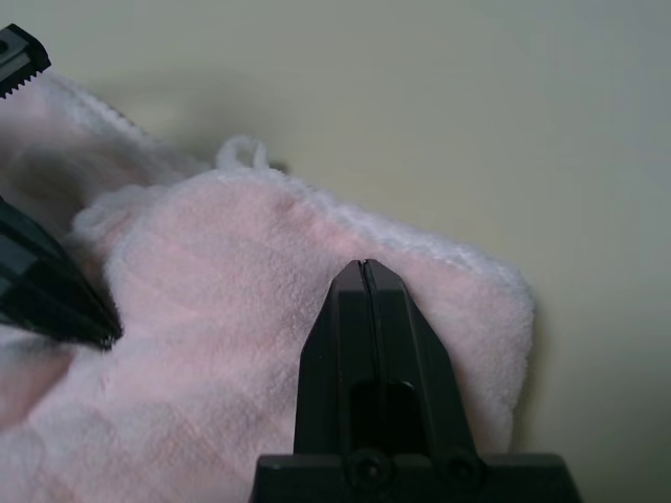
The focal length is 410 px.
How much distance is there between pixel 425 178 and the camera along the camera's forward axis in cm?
16.7

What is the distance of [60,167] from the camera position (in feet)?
0.532

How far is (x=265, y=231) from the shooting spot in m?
0.134

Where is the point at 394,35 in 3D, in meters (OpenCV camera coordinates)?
(0.032, -0.107, 0.202)

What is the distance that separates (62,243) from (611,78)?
0.726 ft

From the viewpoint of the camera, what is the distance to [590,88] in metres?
0.165

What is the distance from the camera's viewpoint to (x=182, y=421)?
11.6 centimetres

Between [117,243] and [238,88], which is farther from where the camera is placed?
[238,88]

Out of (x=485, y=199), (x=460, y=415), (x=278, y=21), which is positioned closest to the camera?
(x=460, y=415)

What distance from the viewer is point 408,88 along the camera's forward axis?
7.36 inches

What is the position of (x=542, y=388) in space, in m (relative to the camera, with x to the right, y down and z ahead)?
(0.069, 0.044, 0.132)

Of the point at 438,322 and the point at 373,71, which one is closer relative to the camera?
the point at 438,322

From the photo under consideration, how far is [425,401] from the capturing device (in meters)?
0.080

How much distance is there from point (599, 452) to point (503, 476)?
8.8 cm

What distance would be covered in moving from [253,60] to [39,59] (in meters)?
0.101

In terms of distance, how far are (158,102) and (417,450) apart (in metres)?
0.212

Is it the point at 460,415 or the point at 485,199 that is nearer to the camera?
the point at 460,415

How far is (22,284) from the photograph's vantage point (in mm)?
129

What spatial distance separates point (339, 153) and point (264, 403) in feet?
0.361

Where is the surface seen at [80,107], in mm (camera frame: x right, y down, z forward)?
(-105, -61, 171)

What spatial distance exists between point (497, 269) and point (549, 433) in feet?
0.184

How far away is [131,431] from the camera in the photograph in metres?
0.118

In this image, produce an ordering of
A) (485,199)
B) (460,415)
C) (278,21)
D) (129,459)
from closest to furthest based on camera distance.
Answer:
(460,415)
(129,459)
(485,199)
(278,21)
